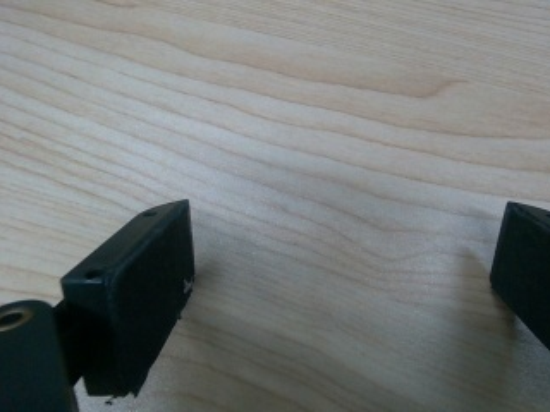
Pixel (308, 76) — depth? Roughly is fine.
136mm or so.

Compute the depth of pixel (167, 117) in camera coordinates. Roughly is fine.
132mm.

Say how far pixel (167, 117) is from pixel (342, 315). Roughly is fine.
Looks like 88mm.

